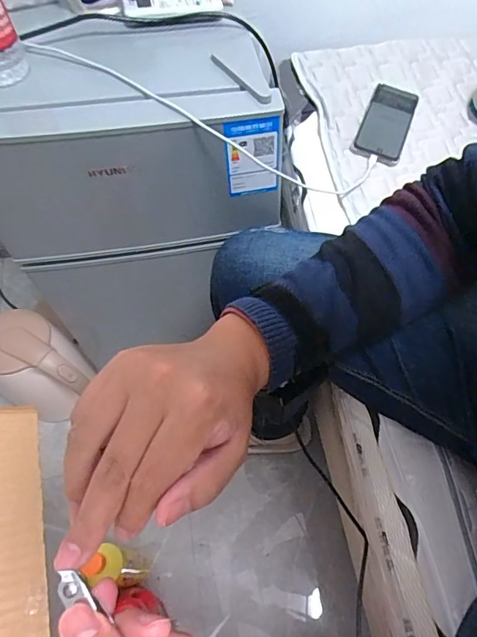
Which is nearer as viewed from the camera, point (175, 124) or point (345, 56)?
point (175, 124)

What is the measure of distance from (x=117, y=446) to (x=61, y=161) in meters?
0.42

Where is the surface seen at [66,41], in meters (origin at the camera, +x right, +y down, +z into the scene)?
(-0.212, -0.348, 0.614)

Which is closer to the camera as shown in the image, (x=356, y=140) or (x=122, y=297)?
(x=356, y=140)

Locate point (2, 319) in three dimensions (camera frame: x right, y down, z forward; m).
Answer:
(-0.428, 0.006, 0.886)

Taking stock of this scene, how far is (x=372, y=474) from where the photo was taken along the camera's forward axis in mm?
500

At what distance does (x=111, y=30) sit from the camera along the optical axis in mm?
623

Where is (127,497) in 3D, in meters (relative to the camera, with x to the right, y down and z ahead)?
(-0.057, 0.096, 0.241)

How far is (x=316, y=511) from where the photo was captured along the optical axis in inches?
34.65

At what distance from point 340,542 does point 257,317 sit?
69.6cm

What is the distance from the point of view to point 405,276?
361 mm

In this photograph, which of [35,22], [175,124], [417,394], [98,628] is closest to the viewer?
[98,628]

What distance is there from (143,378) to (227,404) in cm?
5.0

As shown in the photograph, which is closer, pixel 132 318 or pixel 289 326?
pixel 289 326

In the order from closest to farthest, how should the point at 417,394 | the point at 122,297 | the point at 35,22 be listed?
the point at 417,394 < the point at 35,22 < the point at 122,297

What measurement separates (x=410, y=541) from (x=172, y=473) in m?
0.33

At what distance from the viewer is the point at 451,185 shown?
356mm

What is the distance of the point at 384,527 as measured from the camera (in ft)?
1.54

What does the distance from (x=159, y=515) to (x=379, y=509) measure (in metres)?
0.34

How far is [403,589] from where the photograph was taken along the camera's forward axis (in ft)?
1.44

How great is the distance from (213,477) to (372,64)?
0.82m

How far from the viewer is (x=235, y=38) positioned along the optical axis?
2.156ft

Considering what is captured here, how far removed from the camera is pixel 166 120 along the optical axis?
517 mm
